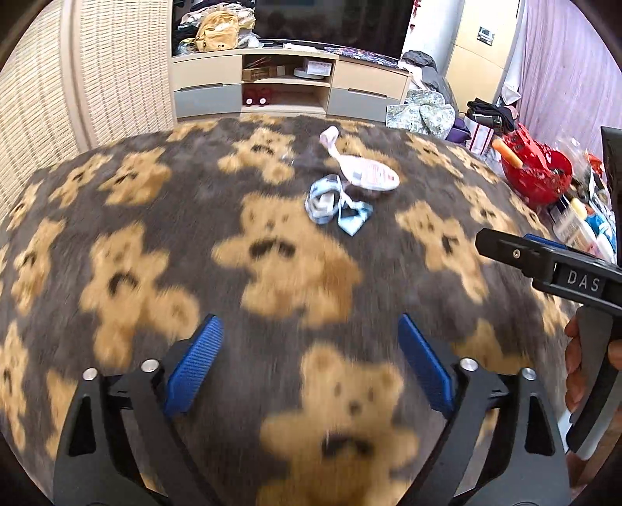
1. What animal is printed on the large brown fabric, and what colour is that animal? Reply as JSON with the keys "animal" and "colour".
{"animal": "bear", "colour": "tan"}
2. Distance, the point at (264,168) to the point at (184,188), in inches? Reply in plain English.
Roughly 3.6 in in a straight line.
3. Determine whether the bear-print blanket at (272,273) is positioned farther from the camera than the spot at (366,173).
No
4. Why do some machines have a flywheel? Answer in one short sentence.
A flywheel stores rotational energy to keep the machine's speed steady.
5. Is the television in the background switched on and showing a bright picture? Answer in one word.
No
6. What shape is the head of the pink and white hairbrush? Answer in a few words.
A rounded oval
